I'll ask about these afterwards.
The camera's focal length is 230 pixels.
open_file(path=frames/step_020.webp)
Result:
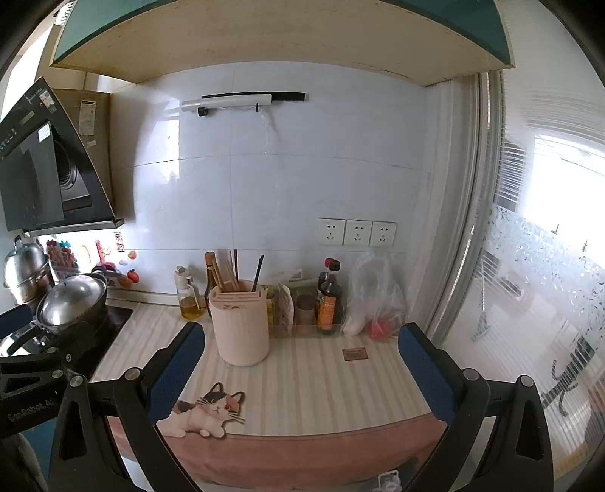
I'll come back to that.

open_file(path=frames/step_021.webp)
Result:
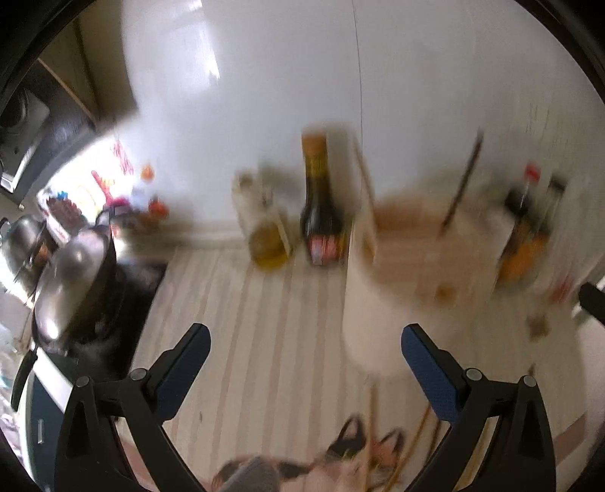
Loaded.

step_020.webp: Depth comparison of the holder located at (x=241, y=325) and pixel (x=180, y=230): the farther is pixel (x=180, y=230).
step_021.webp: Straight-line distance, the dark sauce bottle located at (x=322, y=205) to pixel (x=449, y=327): 24.1 cm.
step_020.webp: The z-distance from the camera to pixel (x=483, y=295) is 49.3 cm.
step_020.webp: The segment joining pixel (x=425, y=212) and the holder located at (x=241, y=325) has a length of 61.9 cm.
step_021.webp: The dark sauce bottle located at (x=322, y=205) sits 33.5 cm from the camera.
